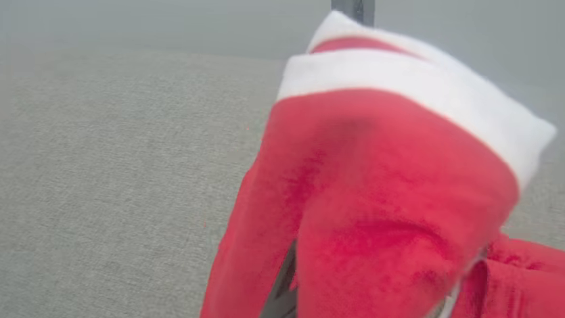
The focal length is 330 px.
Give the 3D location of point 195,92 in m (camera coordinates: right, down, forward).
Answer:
(-0.089, -0.067, 0.358)

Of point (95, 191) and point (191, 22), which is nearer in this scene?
point (95, 191)

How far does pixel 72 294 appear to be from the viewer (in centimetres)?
22.9

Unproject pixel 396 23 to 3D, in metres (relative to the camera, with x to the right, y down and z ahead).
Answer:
(0.186, -0.222, 0.552)

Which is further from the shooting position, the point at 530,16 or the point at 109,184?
the point at 530,16

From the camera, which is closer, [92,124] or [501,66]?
[92,124]

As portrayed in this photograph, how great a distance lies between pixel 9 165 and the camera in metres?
0.324

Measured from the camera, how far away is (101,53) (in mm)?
450

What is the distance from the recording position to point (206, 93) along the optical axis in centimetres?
35.5

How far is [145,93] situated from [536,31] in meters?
0.542

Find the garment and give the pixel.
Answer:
[396,216]

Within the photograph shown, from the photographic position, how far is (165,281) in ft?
0.731

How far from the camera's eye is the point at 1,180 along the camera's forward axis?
0.312m

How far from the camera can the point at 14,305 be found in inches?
9.14

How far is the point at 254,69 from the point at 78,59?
0.776 feet

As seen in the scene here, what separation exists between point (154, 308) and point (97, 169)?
14.4 centimetres

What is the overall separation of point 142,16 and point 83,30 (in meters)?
0.170

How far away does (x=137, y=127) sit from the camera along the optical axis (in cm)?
33.1
